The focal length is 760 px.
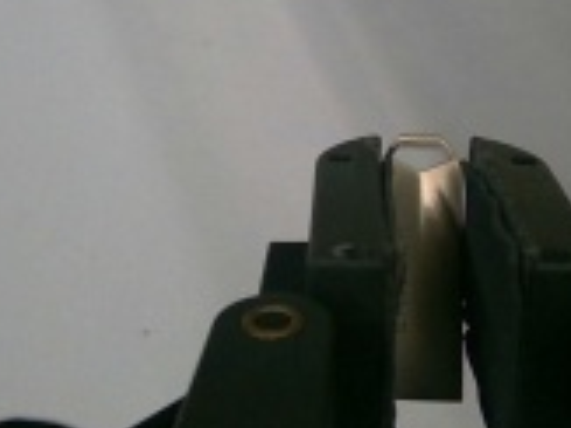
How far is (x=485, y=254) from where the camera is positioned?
8.3 centimetres

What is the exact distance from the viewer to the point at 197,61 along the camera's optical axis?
0.639ft

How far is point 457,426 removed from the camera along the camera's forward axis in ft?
0.52

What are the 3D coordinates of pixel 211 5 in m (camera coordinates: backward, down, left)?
(-0.199, -0.055, 0.019)

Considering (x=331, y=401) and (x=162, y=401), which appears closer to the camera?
(x=331, y=401)

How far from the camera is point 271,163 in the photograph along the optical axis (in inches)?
7.22

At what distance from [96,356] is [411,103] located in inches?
3.65

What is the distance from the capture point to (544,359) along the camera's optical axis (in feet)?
0.24

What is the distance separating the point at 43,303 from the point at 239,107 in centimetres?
6.4

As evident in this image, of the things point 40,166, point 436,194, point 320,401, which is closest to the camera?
point 320,401

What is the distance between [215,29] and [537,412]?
0.15 meters

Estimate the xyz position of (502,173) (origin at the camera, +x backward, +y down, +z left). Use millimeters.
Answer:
(-88, -5, -26)

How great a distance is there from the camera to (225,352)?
0.219 feet

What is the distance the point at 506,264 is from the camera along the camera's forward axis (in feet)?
0.25

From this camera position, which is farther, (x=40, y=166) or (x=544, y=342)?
(x=40, y=166)

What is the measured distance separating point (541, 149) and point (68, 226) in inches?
4.45

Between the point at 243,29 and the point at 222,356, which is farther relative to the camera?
the point at 243,29

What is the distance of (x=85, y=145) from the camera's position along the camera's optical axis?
0.19 m

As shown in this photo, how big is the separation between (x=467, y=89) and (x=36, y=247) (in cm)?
10.9

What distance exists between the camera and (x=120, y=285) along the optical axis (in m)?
0.18

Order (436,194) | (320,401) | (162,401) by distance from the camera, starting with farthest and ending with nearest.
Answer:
1. (162,401)
2. (436,194)
3. (320,401)

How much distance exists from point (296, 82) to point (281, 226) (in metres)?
0.04

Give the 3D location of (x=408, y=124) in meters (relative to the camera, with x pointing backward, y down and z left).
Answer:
(-0.181, -0.022, -0.030)
